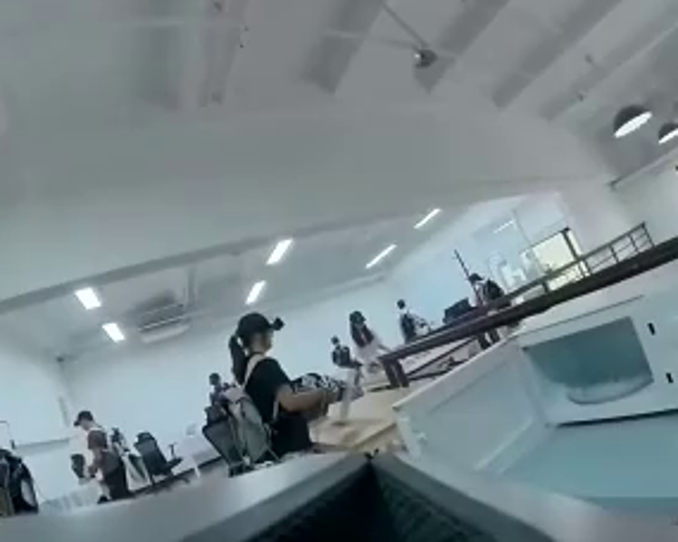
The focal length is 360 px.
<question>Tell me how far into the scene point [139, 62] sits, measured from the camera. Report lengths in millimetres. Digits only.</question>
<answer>2409</answer>
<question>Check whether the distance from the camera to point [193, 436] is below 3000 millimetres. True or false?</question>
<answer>False</answer>
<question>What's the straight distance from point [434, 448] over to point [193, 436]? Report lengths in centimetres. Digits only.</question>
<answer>641.4</answer>
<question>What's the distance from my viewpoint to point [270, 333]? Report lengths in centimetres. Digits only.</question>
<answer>214.3</answer>
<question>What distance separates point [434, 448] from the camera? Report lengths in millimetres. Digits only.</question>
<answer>616</answer>
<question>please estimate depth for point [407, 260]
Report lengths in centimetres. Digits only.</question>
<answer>578.5</answer>
